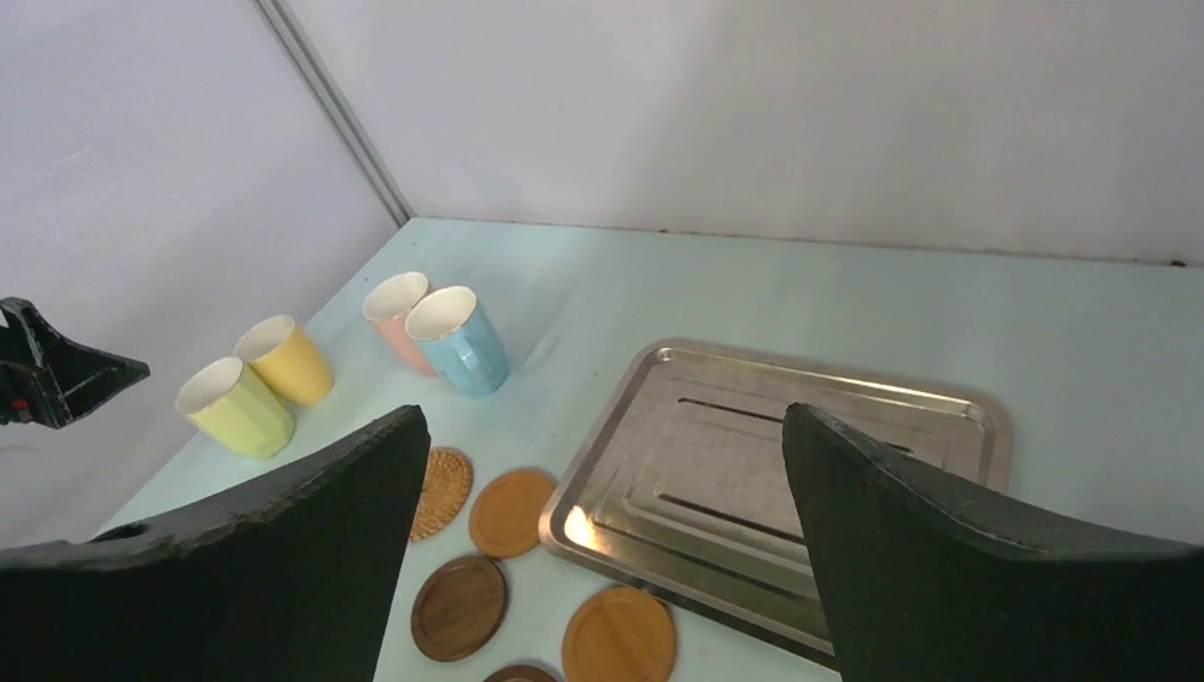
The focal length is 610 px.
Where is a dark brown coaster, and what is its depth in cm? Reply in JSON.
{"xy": [457, 614], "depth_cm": 52.0}
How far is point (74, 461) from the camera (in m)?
0.757
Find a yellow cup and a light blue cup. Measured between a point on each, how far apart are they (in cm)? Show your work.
Yellow cup: at (277, 348), depth ≈ 71.7 cm
Light blue cup: at (449, 327), depth ≈ 67.9 cm
Offset across the image ≈ 21.5 cm
Depth offset = 71.7 − 67.9 = 3.8 cm
Straight-line distance = √(offset across the image² + depth offset²) = √(21.5² + 3.8²) = 21.8 cm
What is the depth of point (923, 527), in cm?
8.4
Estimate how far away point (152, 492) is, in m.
0.768
